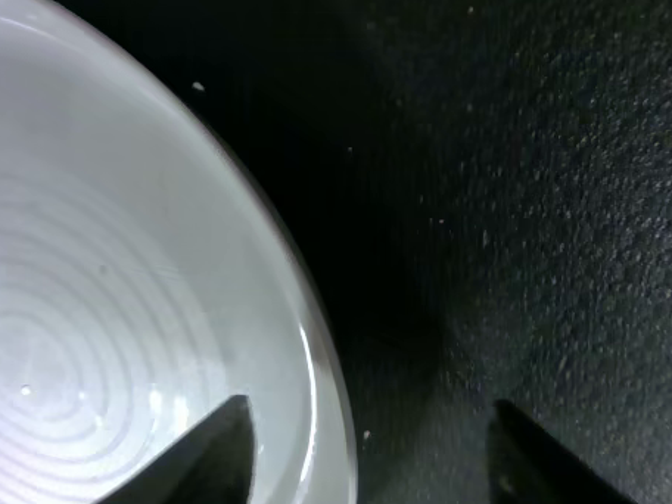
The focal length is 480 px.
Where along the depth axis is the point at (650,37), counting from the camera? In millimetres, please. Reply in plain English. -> From the lens, the point at (650,37) is about 74 millimetres away.
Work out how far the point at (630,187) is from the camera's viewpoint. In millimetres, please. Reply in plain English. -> The distance from the camera to the point at (630,187) is 82 millimetres.
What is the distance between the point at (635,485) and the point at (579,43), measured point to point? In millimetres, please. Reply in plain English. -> The distance from the point at (635,485) to the point at (579,43) is 91 millimetres.
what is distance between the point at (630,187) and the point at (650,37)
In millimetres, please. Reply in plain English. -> From the point at (630,187) to the point at (650,37) it is 25 millimetres.
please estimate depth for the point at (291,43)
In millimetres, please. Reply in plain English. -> The point at (291,43) lies at roughly 90 millimetres from the camera.
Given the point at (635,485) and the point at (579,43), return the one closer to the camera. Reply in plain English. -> Of the two, the point at (635,485) and the point at (579,43), the one nearest the camera is the point at (579,43).
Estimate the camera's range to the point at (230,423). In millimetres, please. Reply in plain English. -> Looking through the camera, the point at (230,423) is about 81 millimetres away.
